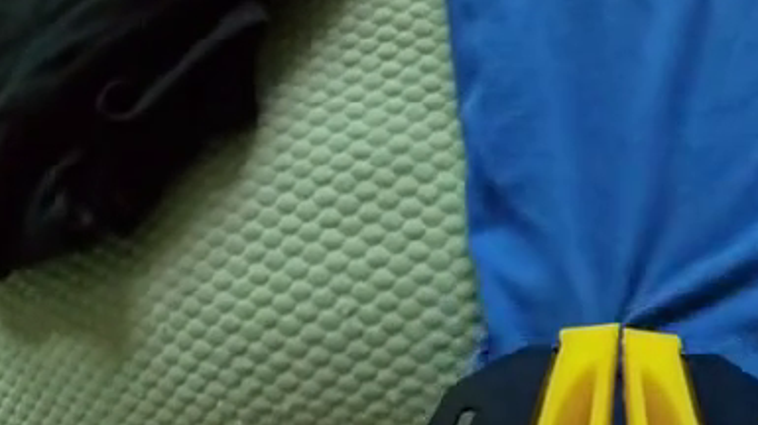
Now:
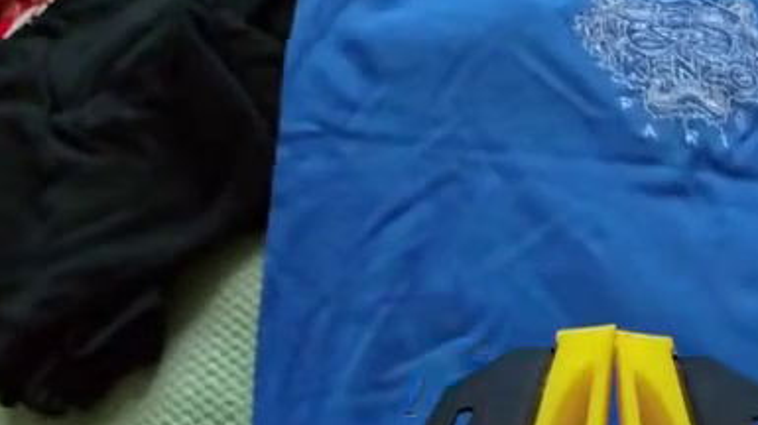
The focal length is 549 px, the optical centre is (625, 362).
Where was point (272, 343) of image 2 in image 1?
[474, 41]
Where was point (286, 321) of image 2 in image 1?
[491, 11]
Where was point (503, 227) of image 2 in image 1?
out of view
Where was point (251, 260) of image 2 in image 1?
out of view
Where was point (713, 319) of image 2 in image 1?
out of view
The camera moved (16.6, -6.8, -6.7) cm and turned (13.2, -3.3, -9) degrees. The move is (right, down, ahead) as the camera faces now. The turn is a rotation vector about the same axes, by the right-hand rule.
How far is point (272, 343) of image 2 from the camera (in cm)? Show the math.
Same point in image 1: (474, 41)
Lens distortion: too large to triangulate
Depth ≈ 26.7 cm
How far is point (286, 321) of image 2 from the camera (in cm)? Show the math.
Same point in image 1: (491, 11)
Lens distortion: too large to triangulate
Depth ≈ 27.0 cm
